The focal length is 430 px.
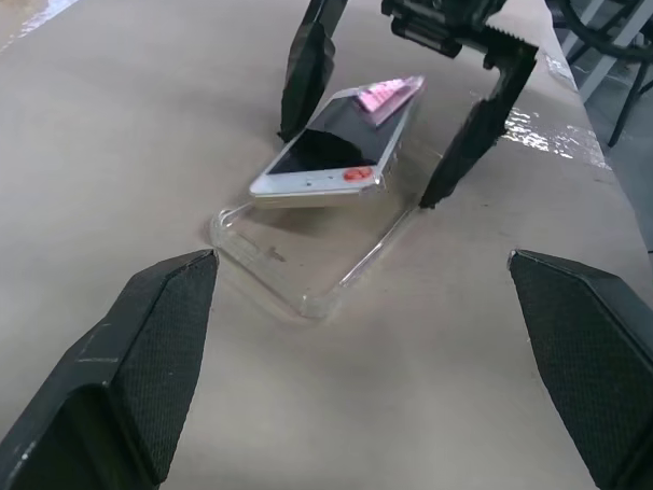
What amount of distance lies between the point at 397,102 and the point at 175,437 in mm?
182

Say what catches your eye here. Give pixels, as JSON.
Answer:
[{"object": "clear plastic phone case", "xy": [314, 255]}]

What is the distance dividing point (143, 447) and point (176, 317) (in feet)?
0.071

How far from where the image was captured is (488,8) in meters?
0.174

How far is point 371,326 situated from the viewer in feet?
0.496

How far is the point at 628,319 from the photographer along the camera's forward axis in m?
0.065

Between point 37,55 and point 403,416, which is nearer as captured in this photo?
point 403,416

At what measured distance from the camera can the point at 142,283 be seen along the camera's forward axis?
0.240 ft

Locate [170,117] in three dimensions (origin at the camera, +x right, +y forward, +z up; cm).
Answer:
(-7.5, 20.5, 6.2)

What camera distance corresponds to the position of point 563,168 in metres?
0.241

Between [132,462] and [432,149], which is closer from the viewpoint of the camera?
[132,462]

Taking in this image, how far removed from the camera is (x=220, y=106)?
21.7 cm

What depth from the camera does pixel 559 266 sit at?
0.083m

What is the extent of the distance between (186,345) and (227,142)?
141 millimetres

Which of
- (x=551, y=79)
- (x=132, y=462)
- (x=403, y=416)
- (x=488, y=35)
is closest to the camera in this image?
(x=132, y=462)

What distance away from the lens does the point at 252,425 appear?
0.121 metres

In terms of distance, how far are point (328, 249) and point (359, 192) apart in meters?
0.027

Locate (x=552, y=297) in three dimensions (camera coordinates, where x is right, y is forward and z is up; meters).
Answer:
(0.044, 0.083, -0.010)
